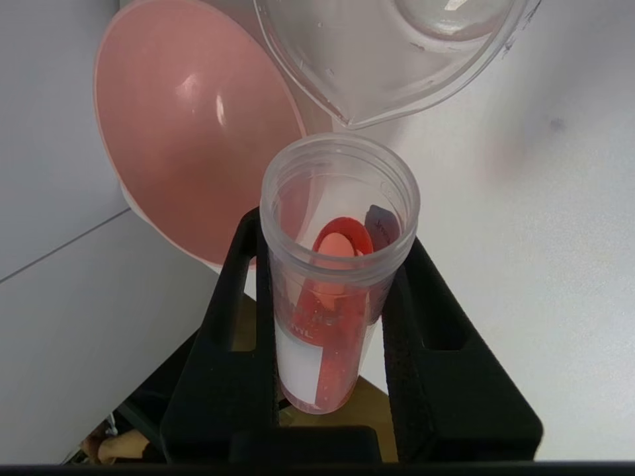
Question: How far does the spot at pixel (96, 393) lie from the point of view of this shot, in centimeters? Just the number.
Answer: 58.1

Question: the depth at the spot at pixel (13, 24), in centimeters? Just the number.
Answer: 24.0

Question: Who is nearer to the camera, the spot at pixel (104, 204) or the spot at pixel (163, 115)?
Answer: spot at pixel (163, 115)

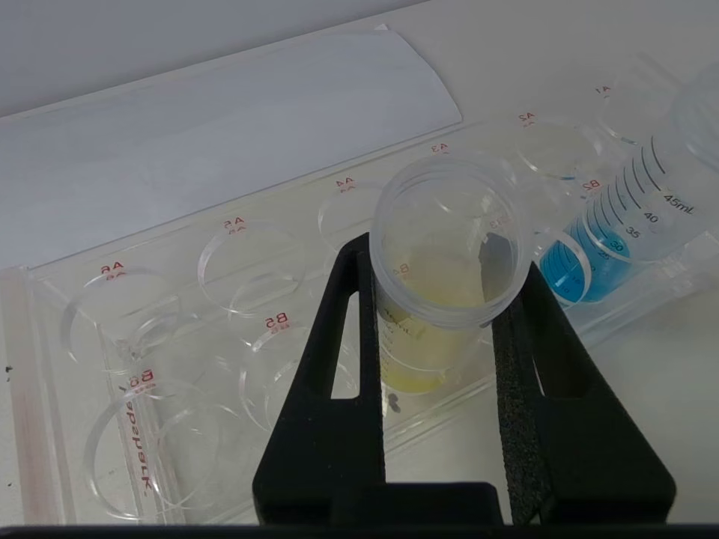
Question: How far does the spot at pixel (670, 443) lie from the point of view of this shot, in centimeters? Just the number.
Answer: 18.1

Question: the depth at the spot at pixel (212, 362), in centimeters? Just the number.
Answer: 20.3

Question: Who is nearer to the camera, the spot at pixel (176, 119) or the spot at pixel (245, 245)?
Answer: spot at pixel (245, 245)

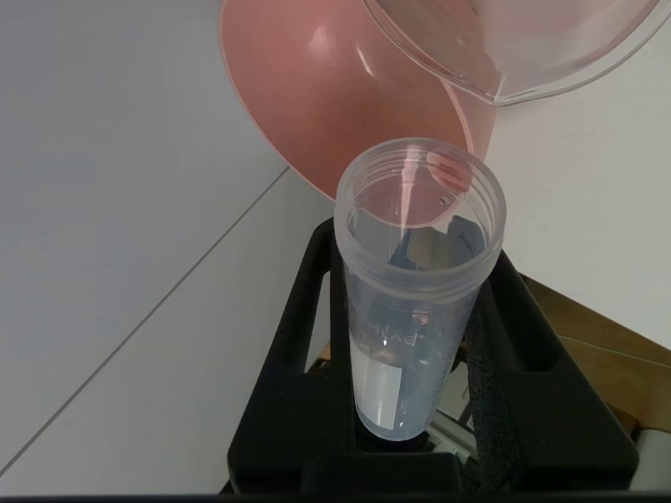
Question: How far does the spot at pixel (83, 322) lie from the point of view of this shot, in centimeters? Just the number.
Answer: 34.7

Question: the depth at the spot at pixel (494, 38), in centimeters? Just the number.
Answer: 23.0

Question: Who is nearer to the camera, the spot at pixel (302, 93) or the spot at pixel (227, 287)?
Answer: spot at pixel (302, 93)

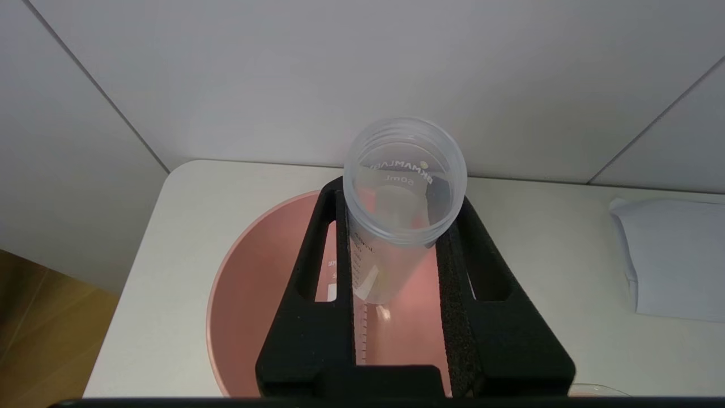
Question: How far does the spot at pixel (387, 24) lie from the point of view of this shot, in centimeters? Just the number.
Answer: 20.7

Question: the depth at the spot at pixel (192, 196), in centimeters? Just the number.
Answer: 32.5

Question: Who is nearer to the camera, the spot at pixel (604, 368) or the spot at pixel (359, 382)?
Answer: spot at pixel (359, 382)

